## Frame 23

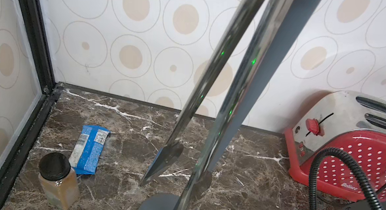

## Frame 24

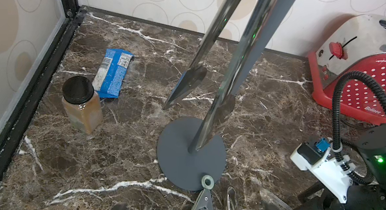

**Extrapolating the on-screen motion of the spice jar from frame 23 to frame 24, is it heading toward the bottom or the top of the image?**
the top

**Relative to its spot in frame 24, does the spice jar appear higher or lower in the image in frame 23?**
lower

